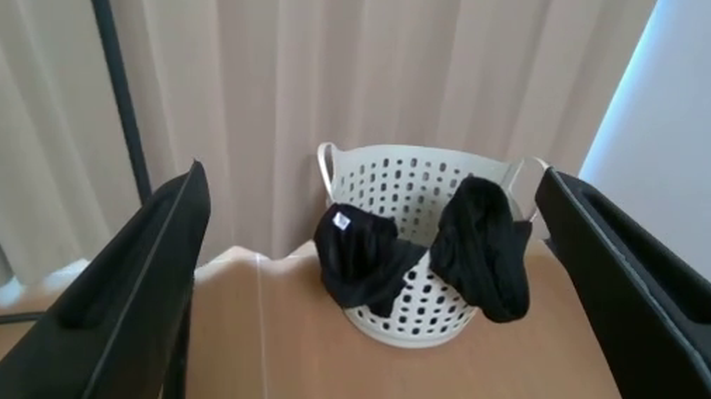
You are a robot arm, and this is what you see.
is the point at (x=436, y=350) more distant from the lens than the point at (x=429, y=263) Yes
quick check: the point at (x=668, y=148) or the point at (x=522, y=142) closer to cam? The point at (x=668, y=148)
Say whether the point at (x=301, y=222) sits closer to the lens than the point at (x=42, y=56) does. No
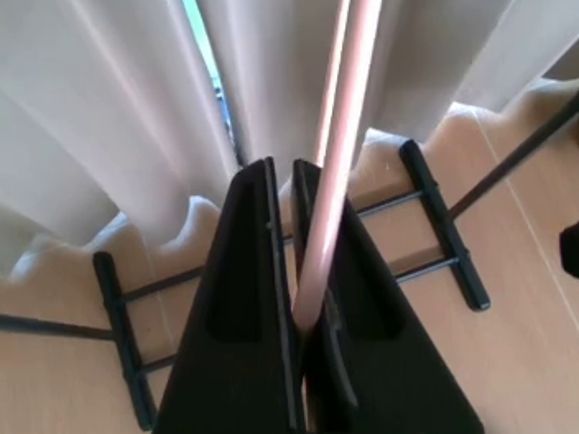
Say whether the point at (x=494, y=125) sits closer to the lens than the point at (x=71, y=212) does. No
